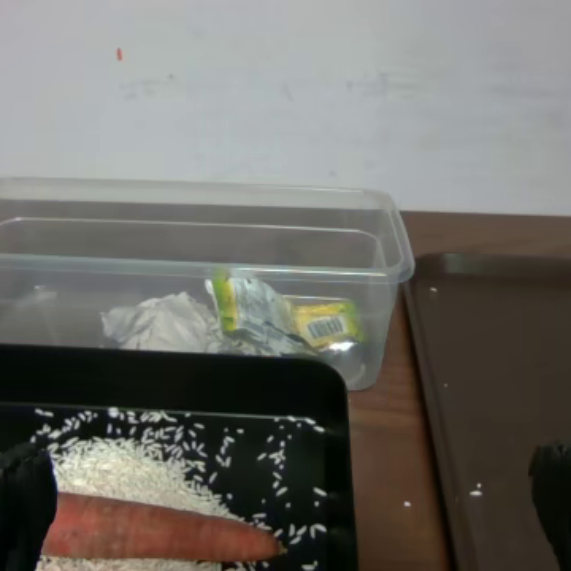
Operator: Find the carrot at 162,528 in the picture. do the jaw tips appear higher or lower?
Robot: higher
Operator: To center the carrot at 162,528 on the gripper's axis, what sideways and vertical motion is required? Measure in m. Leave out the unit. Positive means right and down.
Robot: [-0.058, 0.131]
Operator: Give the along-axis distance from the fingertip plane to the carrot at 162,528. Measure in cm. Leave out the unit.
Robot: 9.1
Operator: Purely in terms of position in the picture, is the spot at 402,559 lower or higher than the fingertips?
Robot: lower
